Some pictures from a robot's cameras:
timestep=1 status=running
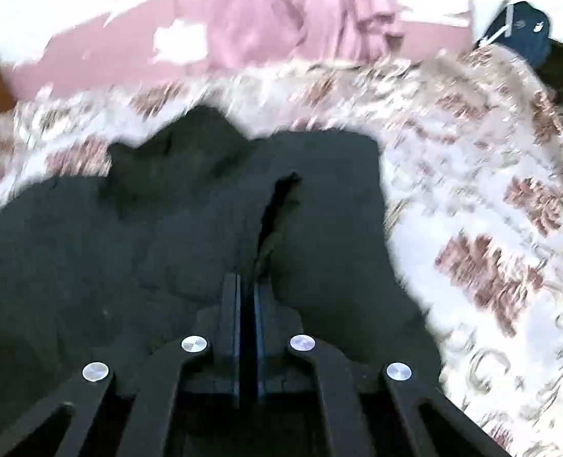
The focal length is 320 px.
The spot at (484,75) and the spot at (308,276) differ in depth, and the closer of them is the spot at (308,276).
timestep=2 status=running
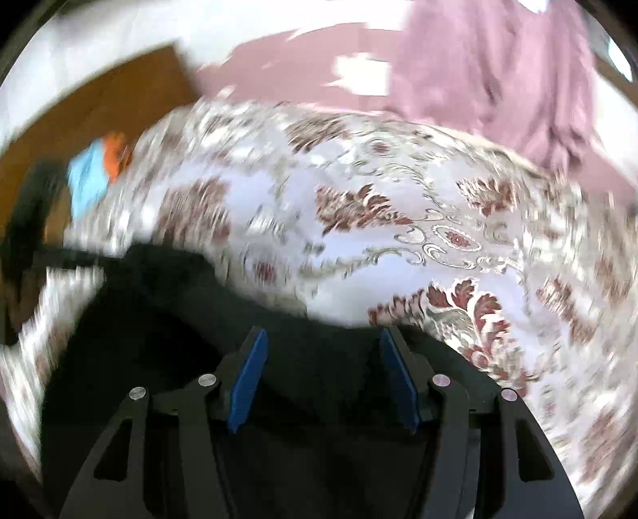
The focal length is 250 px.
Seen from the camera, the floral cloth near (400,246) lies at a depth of 30.4 centimeters.
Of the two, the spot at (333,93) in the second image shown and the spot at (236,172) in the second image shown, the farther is the spot at (333,93) in the second image shown.
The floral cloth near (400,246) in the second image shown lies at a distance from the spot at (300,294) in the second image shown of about 14.1 centimeters.
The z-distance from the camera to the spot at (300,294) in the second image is 31.3 centimeters.
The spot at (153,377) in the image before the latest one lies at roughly 6.2 centimeters from the camera.
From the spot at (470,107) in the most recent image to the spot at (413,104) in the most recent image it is 19.3 centimeters.
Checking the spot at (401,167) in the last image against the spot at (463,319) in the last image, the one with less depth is the spot at (463,319) in the last image.
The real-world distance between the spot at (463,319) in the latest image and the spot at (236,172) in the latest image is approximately 44.2 centimeters.
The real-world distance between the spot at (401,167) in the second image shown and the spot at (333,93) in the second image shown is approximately 54.9 centimeters.
